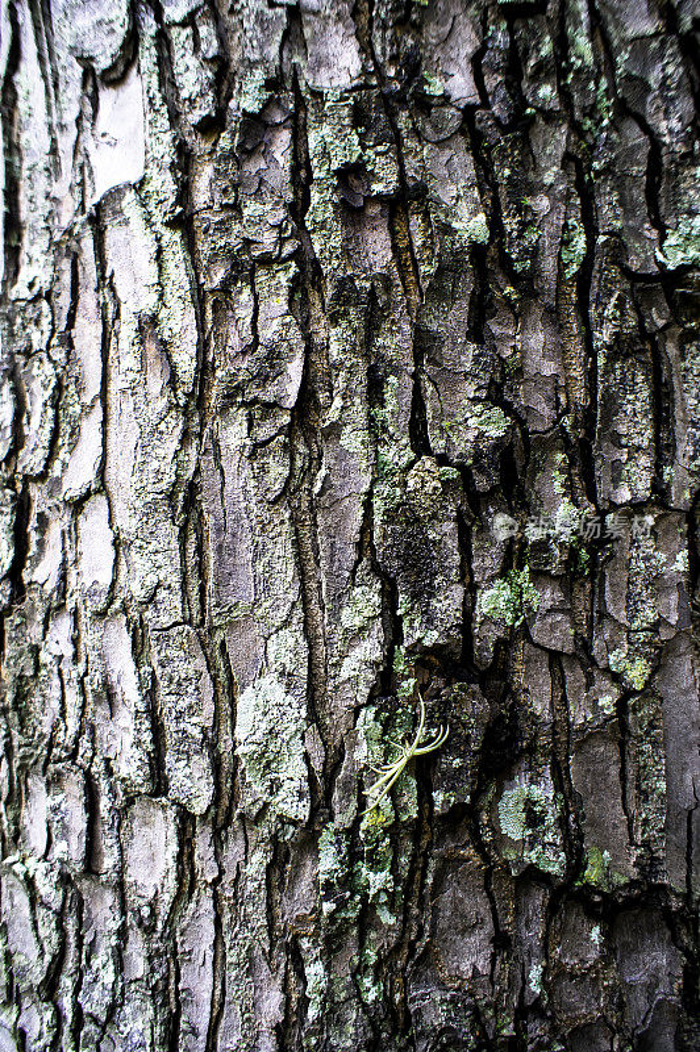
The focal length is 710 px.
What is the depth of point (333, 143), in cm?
33.1
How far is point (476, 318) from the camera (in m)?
0.341
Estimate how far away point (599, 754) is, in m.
0.343
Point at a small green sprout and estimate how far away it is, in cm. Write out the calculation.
Location: (403, 760)
Endpoints: (362, 813), (441, 725)
Apparent span = sqrt((441 - 362)**2 + (813 - 725)**2) = 118 px
Real span ~ 5.5 cm
Distance = focal length * real span / apparent span = 710 * 5.5 / 118 = 33.1 cm
